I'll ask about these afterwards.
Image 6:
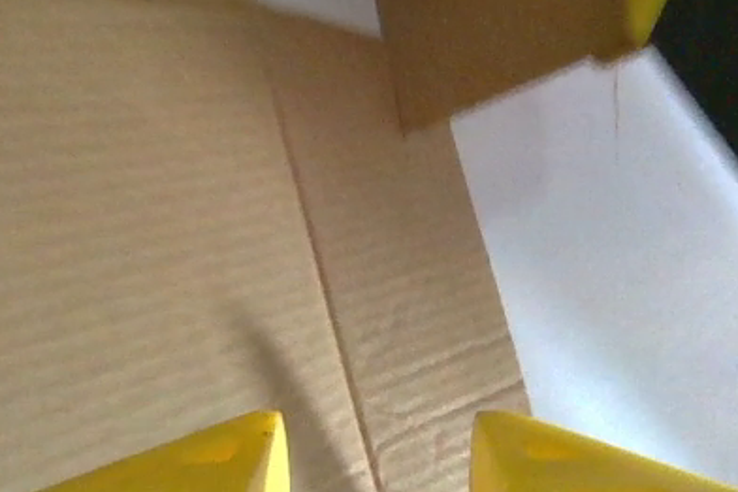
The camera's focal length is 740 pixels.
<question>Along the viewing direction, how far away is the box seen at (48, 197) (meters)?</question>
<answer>I'd estimate 0.147 m.</answer>
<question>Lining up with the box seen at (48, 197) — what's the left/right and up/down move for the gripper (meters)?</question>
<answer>Roughly 0.066 m to the left and 0.004 m up.</answer>
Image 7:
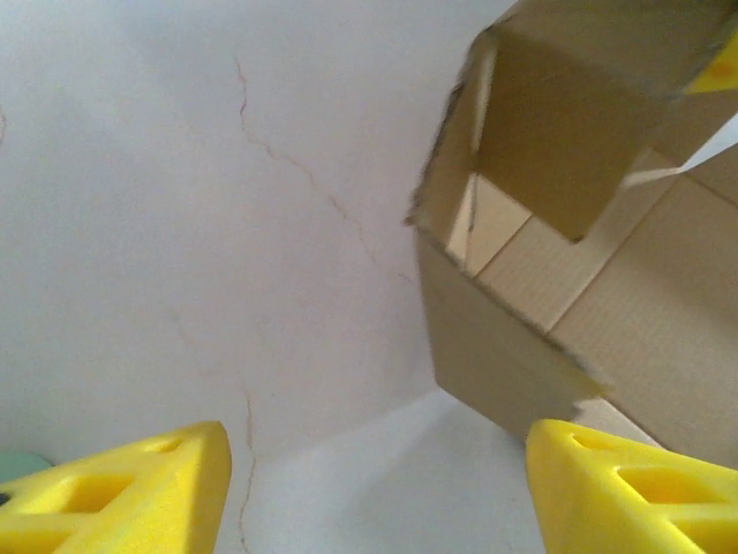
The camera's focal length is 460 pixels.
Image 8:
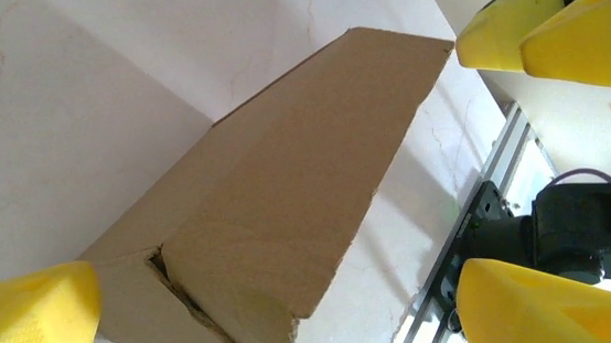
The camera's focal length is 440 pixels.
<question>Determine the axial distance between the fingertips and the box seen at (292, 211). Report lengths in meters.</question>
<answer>Roughly 0.033 m.</answer>
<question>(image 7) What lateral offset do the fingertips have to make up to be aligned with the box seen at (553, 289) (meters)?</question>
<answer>Around 0.099 m to the right.</answer>
